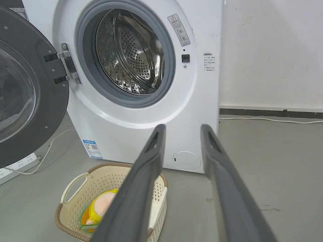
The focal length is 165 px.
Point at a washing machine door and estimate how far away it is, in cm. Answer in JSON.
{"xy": [5, 97], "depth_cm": 43.2}
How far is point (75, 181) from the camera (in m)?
0.51
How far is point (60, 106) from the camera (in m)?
0.56
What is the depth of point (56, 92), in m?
0.54
